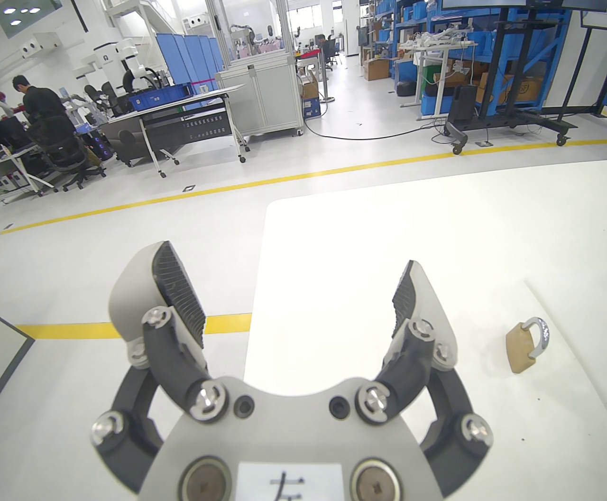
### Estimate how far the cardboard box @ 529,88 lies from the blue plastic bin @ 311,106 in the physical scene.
2.614 m.

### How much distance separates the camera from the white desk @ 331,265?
0.371 m.

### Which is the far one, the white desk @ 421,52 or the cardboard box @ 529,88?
The white desk.

